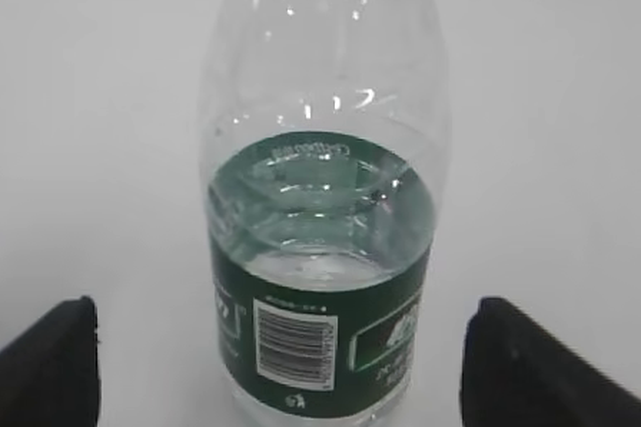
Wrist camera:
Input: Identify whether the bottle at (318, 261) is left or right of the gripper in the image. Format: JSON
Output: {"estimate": "right"}
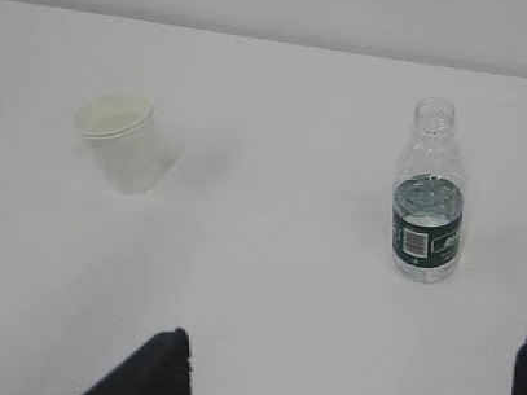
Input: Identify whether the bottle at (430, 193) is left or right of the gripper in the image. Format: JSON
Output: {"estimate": "right"}
